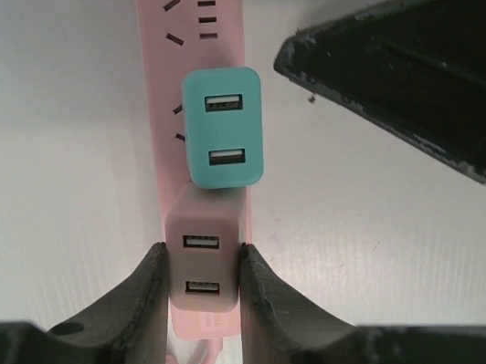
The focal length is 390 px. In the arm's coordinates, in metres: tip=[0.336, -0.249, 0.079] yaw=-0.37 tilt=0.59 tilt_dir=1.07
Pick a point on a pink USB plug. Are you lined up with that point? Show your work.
Pink USB plug: pixel (204, 221)
Spot straight below the gripper: (206, 250)
Error right in the image ≈ -0.002 m
Error up in the image ≈ 0.016 m
Image right, in the arm's axes = (cos(yaw), sin(yaw)) = (cos(-0.37), sin(-0.37)) = (0.932, -0.362)
Image up, in the arm's axes = (-sin(yaw), cos(yaw)) = (0.362, 0.932)
Move = error right × image right + error up × image up = -0.002 × (0.932, -0.362) + 0.016 × (0.362, 0.932) = (0.004, 0.016) m
Goal = tip + move = (0.336, -0.249) + (0.004, 0.016) = (0.340, -0.233) m
Distance to move = √(0.004² + 0.016²) = 0.016 m
Lined up (within 0.02 m)? 0.016 < 0.02, so yes
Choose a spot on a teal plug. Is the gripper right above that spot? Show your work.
Teal plug: pixel (220, 90)
Spot straight below the gripper: (206, 250)
Error right in the image ≈ 0.004 m
Error up in the image ≈ 0.058 m
Image right, in the arm's axes = (cos(yaw), sin(yaw)) = (cos(-0.37), sin(-0.37)) = (0.932, -0.362)
Image up, in the arm's axes = (-sin(yaw), cos(yaw)) = (0.362, 0.932)
Move = error right × image right + error up × image up = 0.004 × (0.932, -0.362) + 0.058 × (0.362, 0.932) = (0.025, 0.053) m
Goal = tip + move = (0.336, -0.249) + (0.025, 0.053) = (0.361, -0.196) m
Distance to move = √(0.025² + 0.053²) = 0.059 m
Lined up (within 0.02 m)? 0.059 ≥ 0.02, so no
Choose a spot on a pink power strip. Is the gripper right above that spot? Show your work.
Pink power strip: pixel (190, 13)
Spot straight below the gripper: (206, 250)
Error right in the image ≈ -0.003 m
Error up in the image ≈ 0.089 m
Image right, in the arm's axes = (cos(yaw), sin(yaw)) = (cos(-0.37), sin(-0.37)) = (0.932, -0.362)
Image up, in the arm's axes = (-sin(yaw), cos(yaw)) = (0.362, 0.932)
Move = error right × image right + error up × image up = -0.003 × (0.932, -0.362) + 0.089 × (0.362, 0.932) = (0.029, 0.084) m
Goal = tip + move = (0.336, -0.249) + (0.029, 0.084) = (0.365, -0.165) m
Distance to move = √(0.029² + 0.084²) = 0.089 m
Lined up (within 0.02 m)? 0.089 ≥ 0.02, so no
